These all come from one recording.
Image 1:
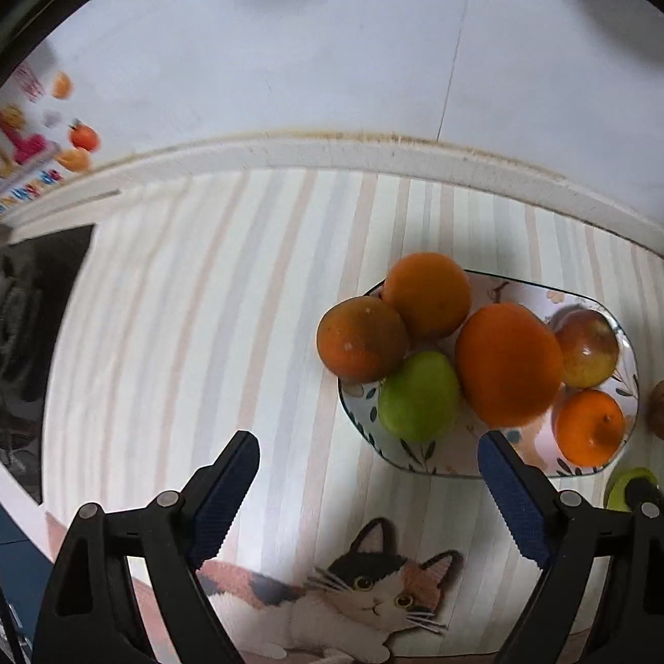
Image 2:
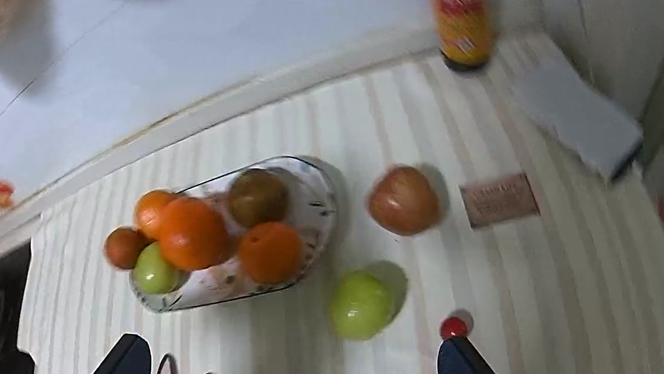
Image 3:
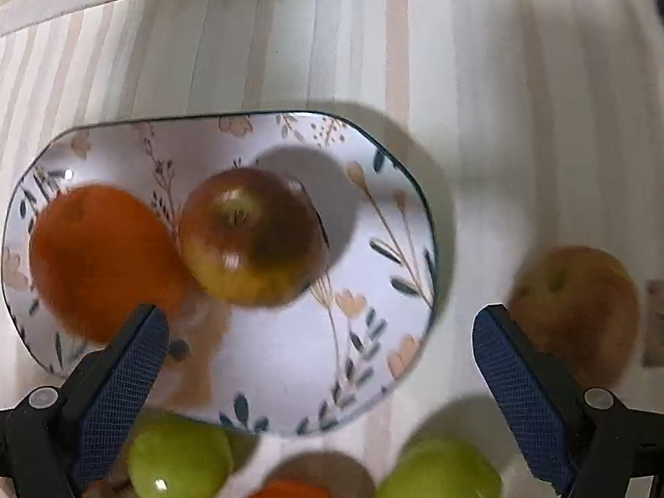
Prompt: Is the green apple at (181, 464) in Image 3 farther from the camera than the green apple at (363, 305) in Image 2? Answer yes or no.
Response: No.

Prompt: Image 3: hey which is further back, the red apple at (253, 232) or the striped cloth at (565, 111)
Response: The striped cloth.

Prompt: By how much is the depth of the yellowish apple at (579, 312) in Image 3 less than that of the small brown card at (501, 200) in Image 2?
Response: 19.1cm.

